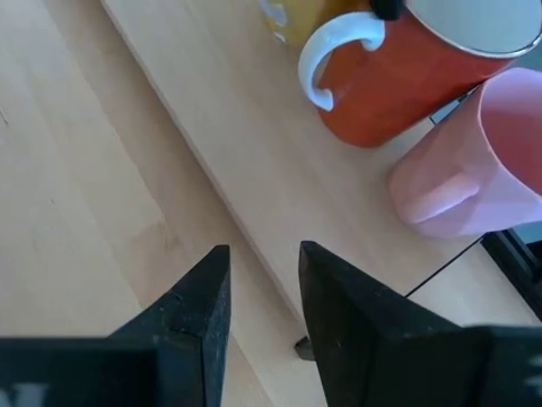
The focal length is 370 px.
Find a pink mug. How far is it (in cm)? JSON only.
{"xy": [492, 175], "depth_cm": 19.1}
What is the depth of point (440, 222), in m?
0.242
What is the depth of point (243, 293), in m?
0.282
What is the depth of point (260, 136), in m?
0.282
